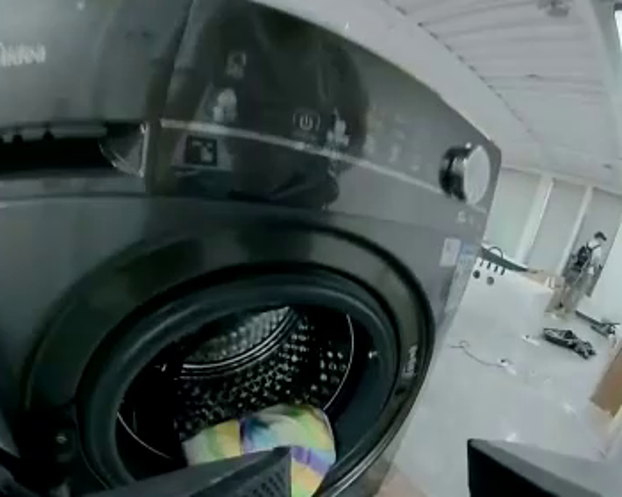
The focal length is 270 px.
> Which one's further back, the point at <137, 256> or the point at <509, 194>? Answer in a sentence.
The point at <509, 194> sits farther back.
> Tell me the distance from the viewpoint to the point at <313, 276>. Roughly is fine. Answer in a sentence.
It's about 23 cm away.
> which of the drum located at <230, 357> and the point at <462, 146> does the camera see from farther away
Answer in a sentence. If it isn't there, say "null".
I think the drum located at <230, 357>.
